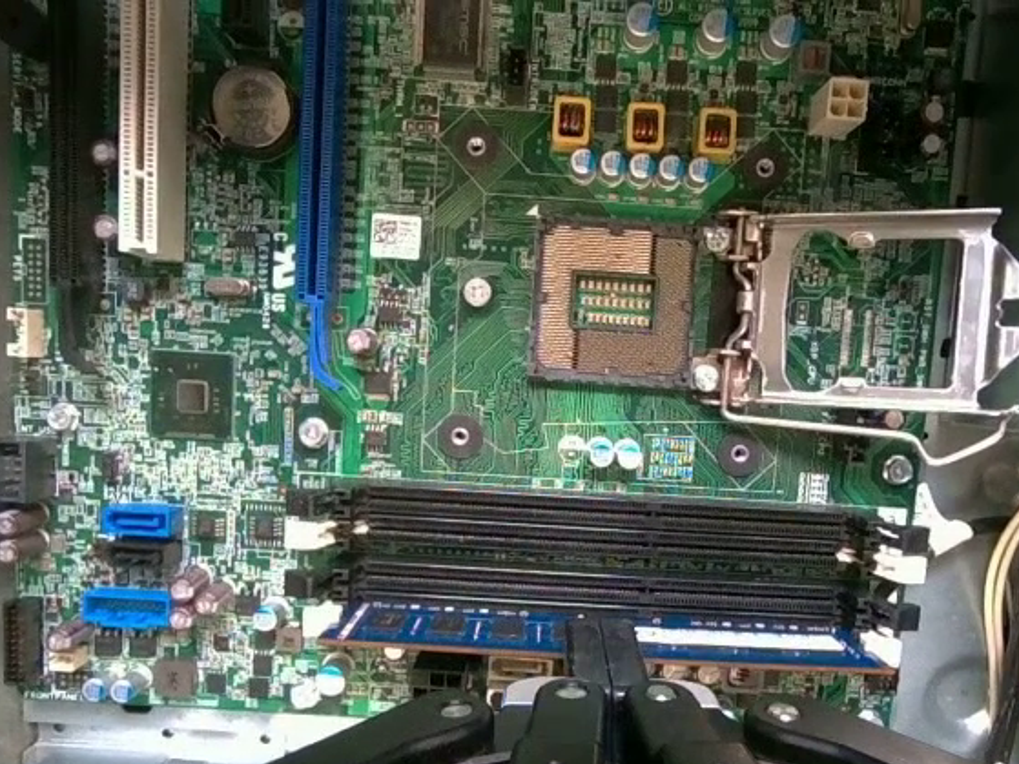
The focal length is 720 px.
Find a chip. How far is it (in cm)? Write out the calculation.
Position in the image: (192, 383)
Endpoints: (192, 352), (192, 438)
Apparent size = 438 - 352 = 86 px
True size ≈ 2.3 cm
Distance from the camera = focal length × true size / apparent size = 720 × 2.3 / 86 = 19.3 cm
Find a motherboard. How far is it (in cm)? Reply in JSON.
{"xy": [367, 265], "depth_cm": 18.8}
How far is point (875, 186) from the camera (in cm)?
18.7
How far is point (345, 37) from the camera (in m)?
0.180
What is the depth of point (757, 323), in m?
0.183
